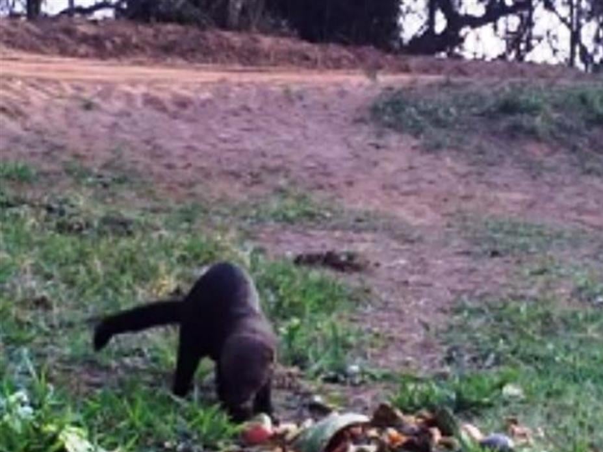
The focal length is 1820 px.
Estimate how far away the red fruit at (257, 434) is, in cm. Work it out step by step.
Endpoints: (241, 433), (273, 433)
Real size: about 9.6 cm
Size in pixels = 273 - 241 = 32 px
Depth = focal length * real size / size in pixels = 1820 * 9.6 / 32 = 546.0 cm
